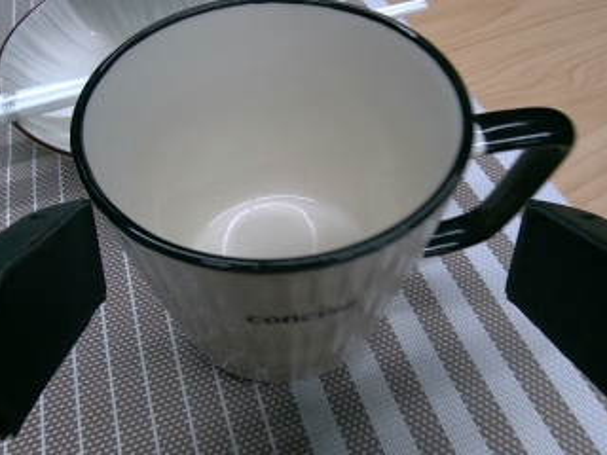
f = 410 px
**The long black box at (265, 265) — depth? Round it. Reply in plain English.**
I can't see the long black box here.

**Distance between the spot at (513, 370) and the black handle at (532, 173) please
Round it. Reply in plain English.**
My estimate is 0.08m.

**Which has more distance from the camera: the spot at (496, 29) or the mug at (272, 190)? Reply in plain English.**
The spot at (496, 29) sits farther back.

